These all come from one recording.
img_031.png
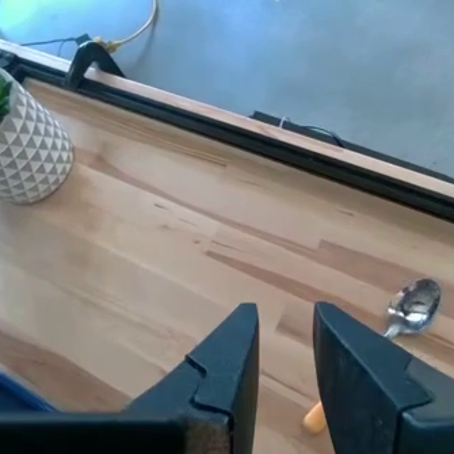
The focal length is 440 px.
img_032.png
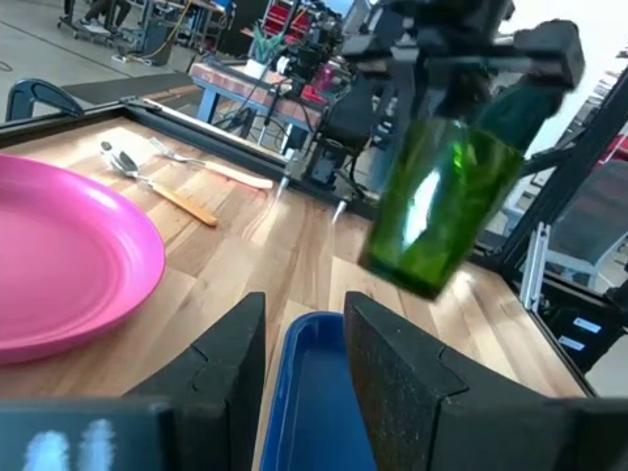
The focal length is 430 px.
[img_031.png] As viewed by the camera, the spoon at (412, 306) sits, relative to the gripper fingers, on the right.
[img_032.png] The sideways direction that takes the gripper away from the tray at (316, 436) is left.
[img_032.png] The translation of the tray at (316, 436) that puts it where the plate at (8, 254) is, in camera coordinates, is 24.4 cm to the left, 12.5 cm up and 4.7 cm forward.
